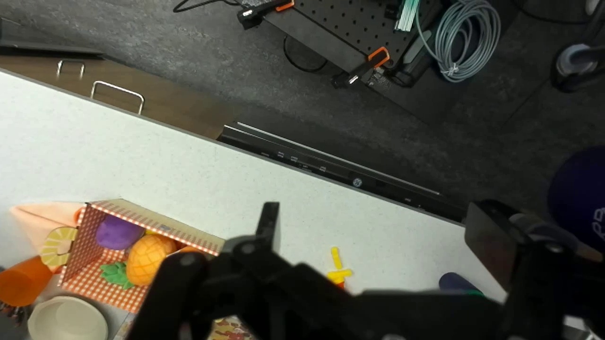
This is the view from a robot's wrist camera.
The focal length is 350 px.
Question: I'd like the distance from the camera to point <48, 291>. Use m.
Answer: About 0.744 m.

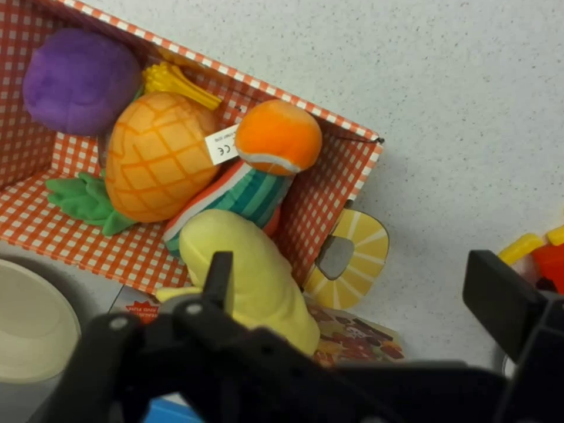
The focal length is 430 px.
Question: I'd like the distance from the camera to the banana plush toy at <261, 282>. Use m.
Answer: About 0.268 m.

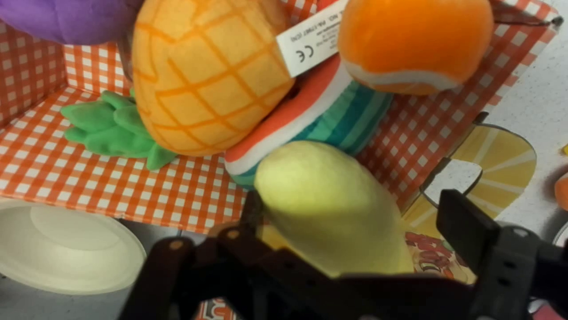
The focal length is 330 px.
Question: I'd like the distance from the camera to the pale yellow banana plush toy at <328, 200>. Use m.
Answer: About 0.136 m.

